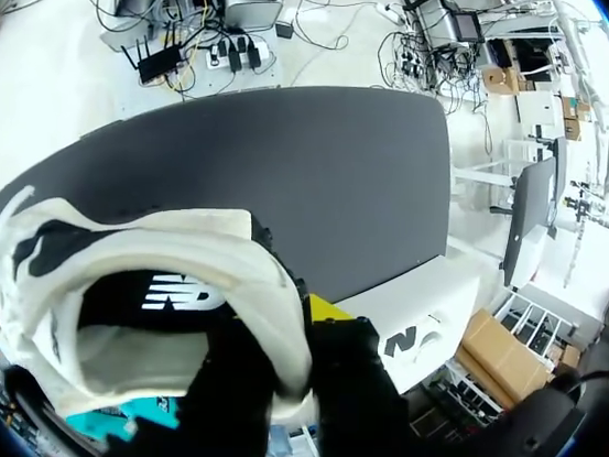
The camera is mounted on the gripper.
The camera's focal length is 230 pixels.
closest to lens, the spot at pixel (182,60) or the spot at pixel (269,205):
The spot at pixel (269,205)
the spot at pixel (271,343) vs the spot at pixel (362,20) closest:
The spot at pixel (271,343)
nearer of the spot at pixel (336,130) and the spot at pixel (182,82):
The spot at pixel (336,130)
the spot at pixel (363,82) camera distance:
110.1 cm
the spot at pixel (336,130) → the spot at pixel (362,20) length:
131.7 cm
